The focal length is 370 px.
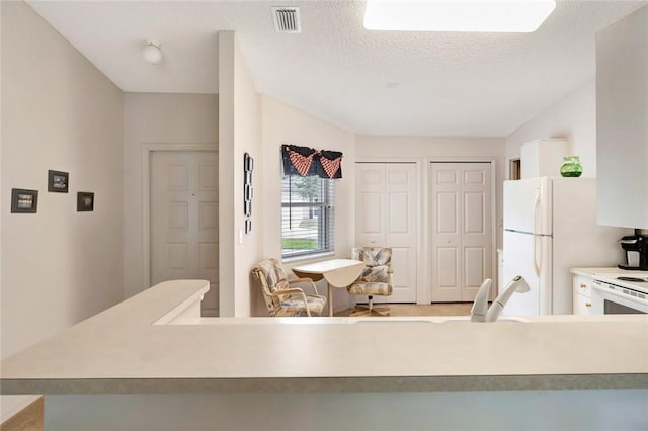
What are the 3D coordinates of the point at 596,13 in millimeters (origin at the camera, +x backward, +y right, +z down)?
(-2434, 1798, -1331)

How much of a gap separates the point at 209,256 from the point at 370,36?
2.59m

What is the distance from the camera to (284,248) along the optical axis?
421 cm

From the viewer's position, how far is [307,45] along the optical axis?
277 centimetres

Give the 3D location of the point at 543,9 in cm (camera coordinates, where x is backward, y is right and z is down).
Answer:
(-227, 135, -127)

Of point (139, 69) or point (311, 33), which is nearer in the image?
point (311, 33)

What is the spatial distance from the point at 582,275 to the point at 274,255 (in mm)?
2765

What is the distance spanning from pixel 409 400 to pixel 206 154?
3.49 meters

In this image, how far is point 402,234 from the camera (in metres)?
5.16

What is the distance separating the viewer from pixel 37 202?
251cm

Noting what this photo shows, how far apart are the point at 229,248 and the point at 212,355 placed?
71.4 inches

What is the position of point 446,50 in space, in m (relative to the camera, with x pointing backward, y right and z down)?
(-2.87, 0.95, -1.29)

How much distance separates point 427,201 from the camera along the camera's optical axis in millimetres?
5145

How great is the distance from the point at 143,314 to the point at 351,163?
4.12 m

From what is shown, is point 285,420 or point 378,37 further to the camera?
point 378,37

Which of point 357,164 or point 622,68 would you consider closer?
point 622,68

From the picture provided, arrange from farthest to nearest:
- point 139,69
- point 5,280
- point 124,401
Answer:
1. point 139,69
2. point 5,280
3. point 124,401

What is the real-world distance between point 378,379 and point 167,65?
3268 millimetres

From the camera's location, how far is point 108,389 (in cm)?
73

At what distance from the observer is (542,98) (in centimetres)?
393

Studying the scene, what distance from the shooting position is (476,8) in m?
2.29

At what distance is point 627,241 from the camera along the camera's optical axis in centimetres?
299

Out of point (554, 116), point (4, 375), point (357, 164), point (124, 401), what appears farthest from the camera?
point (357, 164)
